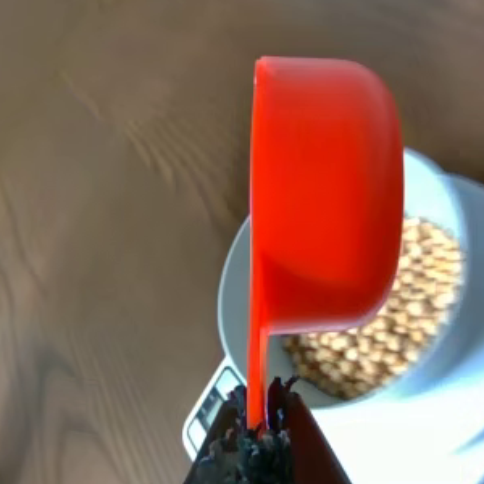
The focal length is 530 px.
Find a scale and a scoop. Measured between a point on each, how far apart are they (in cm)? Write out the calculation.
Scale: pixel (426, 446), depth ≈ 21.5 cm
Scoop: pixel (326, 147), depth ≈ 9.5 cm
Offset in the image plane ≈ 11.5 cm
Depth offset = 21.5 - 9.5 = 12.0 cm
Straight-line distance = √(offset in the image plane² + depth offset²) = √(11.5² + 12.0²) = 16.6 cm
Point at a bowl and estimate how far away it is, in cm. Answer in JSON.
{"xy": [431, 199], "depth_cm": 21.7}
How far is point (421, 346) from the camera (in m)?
0.22
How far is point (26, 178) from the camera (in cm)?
75.4
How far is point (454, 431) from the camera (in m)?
0.21
